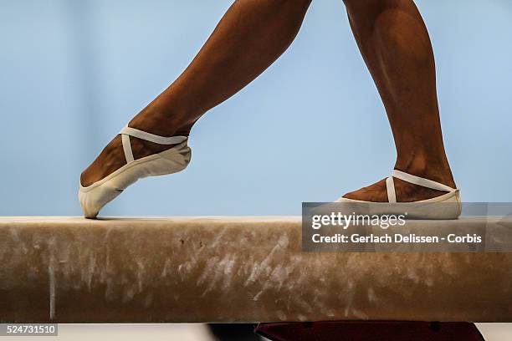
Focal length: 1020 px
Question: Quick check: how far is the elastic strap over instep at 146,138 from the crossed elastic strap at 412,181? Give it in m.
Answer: 0.51

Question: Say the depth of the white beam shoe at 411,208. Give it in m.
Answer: 1.91

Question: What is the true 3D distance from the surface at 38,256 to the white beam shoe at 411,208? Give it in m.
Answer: 0.69

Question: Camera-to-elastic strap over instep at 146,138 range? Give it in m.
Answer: 1.95

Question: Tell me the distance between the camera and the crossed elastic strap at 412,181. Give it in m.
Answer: 1.94

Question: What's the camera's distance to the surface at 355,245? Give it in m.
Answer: 1.86

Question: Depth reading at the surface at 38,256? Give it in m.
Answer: 1.88

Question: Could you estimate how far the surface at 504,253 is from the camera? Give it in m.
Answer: 1.86

